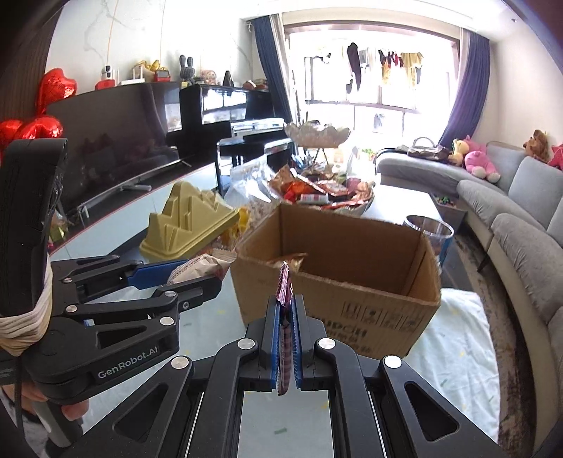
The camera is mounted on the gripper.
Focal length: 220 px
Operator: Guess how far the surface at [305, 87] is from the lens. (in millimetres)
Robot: Roughly 3391 millimetres from the viewpoint.
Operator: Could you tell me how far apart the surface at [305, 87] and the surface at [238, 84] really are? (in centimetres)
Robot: It's about 188.5 centimetres.
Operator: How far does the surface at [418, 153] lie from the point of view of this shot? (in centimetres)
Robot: Depth: 158.1 centimetres.
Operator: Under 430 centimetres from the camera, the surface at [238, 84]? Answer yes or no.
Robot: Yes.
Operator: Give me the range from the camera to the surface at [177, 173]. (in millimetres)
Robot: About 1417 millimetres.
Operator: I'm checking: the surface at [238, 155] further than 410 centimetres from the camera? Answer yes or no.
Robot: No.
